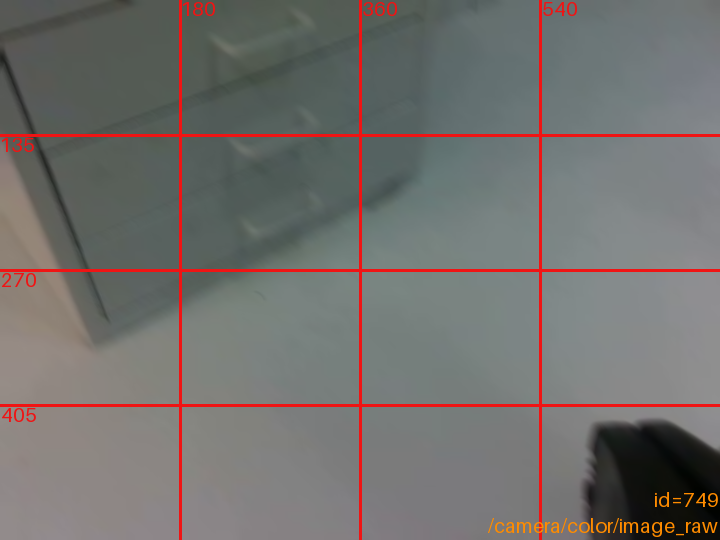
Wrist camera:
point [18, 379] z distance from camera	518 mm
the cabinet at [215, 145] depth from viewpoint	501 mm
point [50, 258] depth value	491 mm
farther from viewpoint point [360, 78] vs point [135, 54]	point [360, 78]
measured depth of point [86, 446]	481 mm
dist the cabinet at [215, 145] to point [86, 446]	229 mm
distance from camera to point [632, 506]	92 mm
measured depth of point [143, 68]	429 mm
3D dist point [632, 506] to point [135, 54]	408 mm
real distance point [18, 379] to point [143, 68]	254 mm
